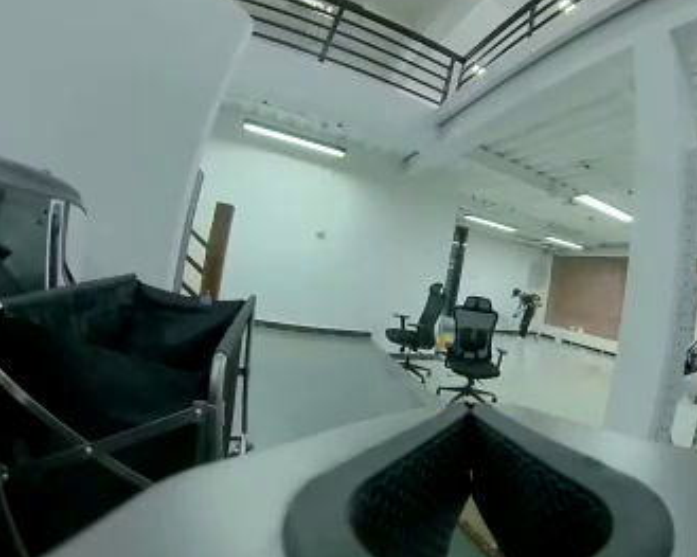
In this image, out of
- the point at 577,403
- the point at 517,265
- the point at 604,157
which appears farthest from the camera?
the point at 517,265

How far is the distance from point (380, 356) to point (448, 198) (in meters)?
2.563

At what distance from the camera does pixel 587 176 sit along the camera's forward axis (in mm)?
3104

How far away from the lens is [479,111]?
237.7 centimetres

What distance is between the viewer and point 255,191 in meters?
4.066

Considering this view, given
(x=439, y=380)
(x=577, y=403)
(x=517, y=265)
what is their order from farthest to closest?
(x=517, y=265)
(x=439, y=380)
(x=577, y=403)

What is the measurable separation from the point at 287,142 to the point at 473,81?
2513mm

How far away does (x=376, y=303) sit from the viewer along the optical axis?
449.3cm

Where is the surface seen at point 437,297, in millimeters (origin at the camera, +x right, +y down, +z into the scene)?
(1094, 252, 3943)

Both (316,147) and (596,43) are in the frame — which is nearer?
(596,43)

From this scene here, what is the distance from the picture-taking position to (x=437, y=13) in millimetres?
4119

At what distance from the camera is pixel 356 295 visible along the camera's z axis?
442.9cm

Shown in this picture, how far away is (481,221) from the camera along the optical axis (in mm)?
4729

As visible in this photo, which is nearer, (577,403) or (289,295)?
(577,403)

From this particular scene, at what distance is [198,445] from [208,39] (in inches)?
61.49

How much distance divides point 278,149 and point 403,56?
1.920 meters

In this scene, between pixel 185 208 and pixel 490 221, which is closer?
pixel 185 208

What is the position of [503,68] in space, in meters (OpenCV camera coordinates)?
(1.068, -1.626, 1.941)

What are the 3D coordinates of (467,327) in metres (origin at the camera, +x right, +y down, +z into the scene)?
(1.280, 0.565, 3.382)

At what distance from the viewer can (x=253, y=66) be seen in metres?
2.808

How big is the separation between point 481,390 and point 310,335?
2177 mm

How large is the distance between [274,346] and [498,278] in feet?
11.957

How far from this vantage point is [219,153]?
3.927 m
